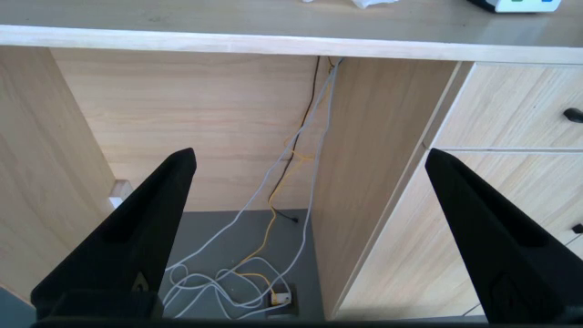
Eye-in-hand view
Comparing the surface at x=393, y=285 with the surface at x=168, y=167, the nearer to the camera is the surface at x=168, y=167.
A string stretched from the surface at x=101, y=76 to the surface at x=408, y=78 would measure 77.4 cm.
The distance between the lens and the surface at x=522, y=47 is 30.3 cm.
